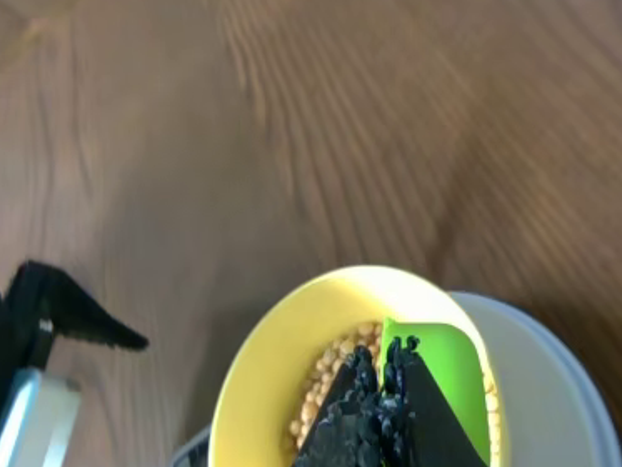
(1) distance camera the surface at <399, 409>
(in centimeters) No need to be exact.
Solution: 8 cm
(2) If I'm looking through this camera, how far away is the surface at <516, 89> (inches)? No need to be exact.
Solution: 12 in
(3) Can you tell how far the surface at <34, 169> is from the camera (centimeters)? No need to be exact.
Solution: 62 cm
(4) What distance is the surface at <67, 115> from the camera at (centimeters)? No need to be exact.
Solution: 64 cm
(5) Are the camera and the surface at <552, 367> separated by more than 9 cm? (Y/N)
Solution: Y
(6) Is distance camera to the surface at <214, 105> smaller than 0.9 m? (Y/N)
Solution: Y
